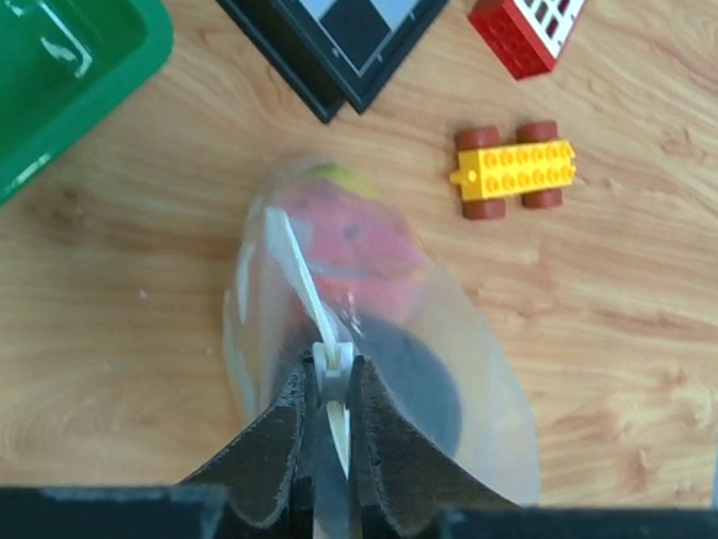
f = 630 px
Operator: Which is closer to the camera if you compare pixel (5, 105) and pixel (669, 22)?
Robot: pixel (5, 105)
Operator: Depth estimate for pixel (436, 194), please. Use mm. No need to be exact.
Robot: 430
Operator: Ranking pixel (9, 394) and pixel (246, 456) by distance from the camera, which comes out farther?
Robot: pixel (9, 394)
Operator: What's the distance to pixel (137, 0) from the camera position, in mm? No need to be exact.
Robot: 249
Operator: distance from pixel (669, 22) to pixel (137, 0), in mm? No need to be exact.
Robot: 522
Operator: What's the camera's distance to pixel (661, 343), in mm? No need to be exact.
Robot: 610
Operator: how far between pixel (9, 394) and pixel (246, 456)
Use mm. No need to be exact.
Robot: 242
